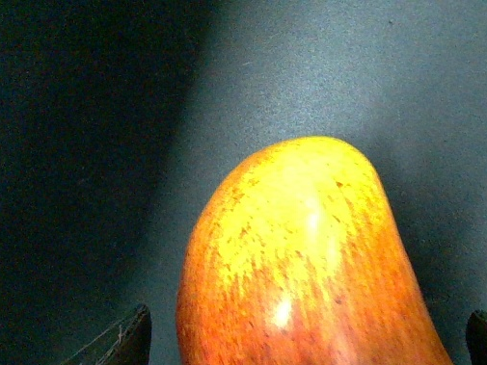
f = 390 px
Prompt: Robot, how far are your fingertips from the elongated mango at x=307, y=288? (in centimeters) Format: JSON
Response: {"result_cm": 3.2}

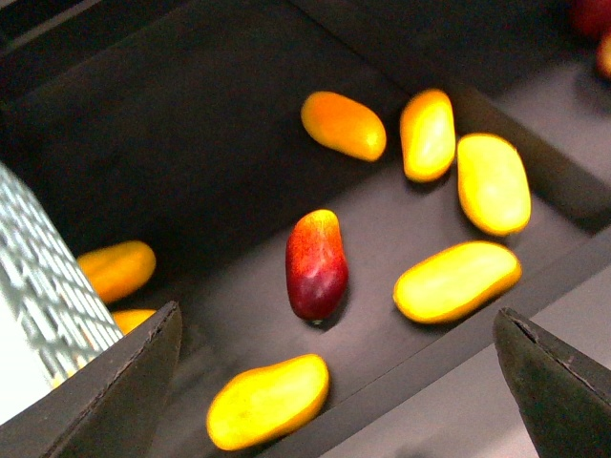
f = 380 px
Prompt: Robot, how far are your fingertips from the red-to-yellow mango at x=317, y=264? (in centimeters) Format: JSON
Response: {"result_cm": 26.1}

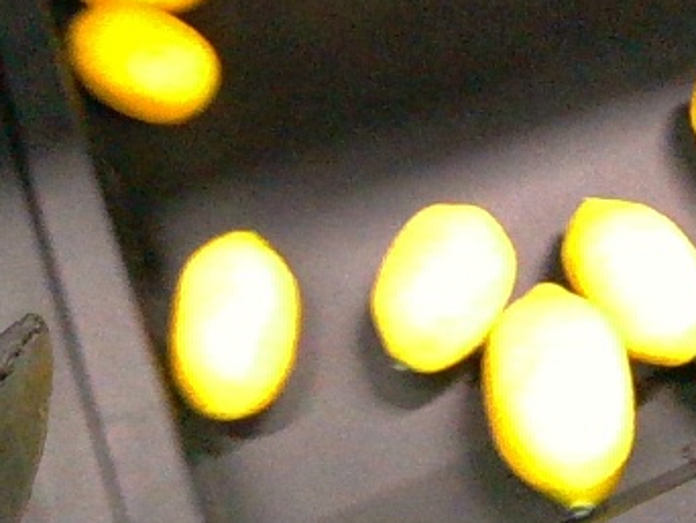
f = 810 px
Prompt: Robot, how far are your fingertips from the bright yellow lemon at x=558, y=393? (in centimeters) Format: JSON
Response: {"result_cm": 22.9}

